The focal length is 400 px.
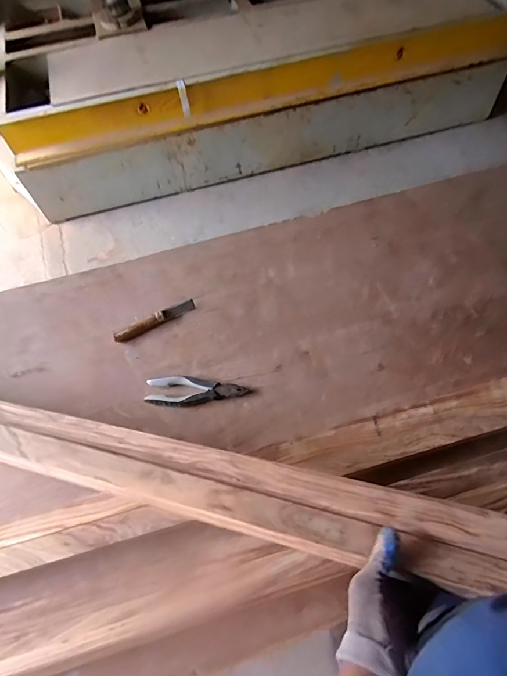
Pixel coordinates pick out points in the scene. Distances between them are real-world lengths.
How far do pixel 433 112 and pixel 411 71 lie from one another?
26.0cm

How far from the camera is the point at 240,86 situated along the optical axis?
73.11 inches

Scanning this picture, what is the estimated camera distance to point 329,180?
2.069 m

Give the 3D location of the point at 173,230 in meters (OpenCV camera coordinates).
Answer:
(-0.385, -0.520, 2.004)

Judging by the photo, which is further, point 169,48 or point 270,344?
point 169,48

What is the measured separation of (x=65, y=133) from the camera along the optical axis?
5.581 feet

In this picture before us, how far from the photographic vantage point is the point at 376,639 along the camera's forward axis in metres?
0.404

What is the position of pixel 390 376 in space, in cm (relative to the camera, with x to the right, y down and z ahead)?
(27.1, 7.7, 77.7)

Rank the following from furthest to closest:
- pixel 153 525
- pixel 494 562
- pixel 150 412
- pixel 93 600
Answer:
pixel 150 412, pixel 153 525, pixel 93 600, pixel 494 562

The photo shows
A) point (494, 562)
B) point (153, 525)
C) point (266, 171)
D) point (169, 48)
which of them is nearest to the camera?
point (494, 562)

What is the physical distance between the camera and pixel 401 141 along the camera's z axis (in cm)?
201.6

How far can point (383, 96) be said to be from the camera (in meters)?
1.796

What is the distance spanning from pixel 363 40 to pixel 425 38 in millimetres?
230

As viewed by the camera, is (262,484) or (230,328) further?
(230,328)

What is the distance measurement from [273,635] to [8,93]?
2.096 meters

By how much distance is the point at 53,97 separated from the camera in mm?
1635

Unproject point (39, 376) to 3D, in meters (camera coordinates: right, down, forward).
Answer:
(-0.440, 0.081, 0.834)

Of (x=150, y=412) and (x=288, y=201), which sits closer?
(x=150, y=412)

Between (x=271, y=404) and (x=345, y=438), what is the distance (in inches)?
6.35

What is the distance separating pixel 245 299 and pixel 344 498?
487 mm

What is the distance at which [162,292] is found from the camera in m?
0.889

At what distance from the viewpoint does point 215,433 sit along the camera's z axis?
0.761 meters

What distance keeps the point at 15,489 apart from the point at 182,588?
0.392m
